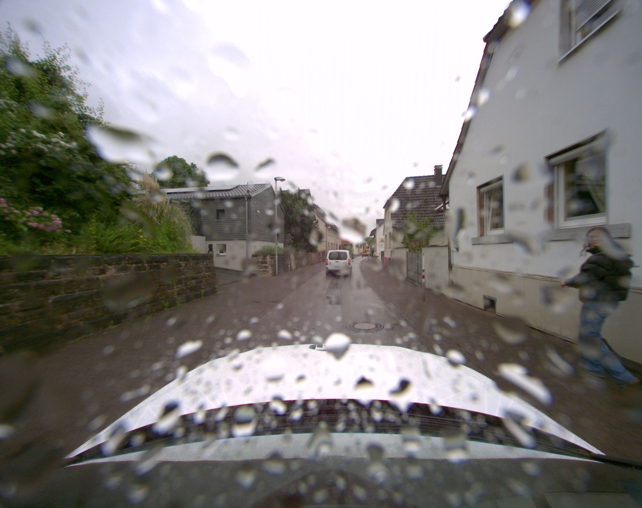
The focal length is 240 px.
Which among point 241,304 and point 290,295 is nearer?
point 241,304

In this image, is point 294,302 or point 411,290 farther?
point 411,290

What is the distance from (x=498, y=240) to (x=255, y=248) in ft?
46.3

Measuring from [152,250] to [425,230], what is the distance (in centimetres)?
1778

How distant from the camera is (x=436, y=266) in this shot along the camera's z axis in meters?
9.09

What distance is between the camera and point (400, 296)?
27.0 feet

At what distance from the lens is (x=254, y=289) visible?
1004 cm

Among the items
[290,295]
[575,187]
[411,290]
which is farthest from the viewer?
[411,290]

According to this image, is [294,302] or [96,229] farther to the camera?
[294,302]

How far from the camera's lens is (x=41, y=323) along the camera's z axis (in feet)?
12.1

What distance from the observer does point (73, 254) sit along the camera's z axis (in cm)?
487

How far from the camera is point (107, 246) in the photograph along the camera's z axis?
18.5ft

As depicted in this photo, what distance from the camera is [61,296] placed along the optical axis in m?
4.00

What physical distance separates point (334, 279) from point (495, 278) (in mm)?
11288

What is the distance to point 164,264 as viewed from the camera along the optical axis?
21.1 ft

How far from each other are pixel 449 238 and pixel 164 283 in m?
8.24

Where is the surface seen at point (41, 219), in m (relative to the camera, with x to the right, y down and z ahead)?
(-5.22, -0.60, 4.41)

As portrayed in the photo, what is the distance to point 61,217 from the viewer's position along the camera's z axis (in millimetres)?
4689

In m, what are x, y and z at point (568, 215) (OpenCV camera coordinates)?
(4.31, -0.64, 4.26)

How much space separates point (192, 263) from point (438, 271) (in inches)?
335

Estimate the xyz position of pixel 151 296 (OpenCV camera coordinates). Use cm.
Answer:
(-423, 106, 586)

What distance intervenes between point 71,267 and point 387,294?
822cm

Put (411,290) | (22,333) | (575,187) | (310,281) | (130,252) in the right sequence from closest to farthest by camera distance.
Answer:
1. (22,333)
2. (575,187)
3. (130,252)
4. (411,290)
5. (310,281)
